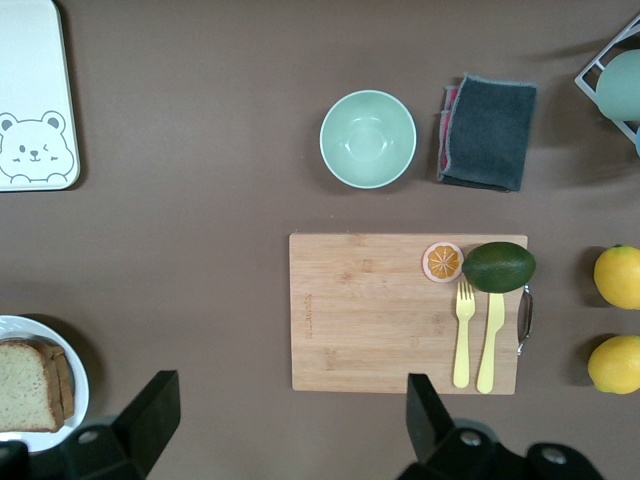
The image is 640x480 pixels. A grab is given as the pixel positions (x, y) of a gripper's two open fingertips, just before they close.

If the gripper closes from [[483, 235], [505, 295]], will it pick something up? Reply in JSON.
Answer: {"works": true}

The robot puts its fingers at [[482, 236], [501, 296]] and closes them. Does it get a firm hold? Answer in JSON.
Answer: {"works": true}

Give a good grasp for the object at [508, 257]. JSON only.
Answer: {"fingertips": [[486, 234], [508, 295]]}

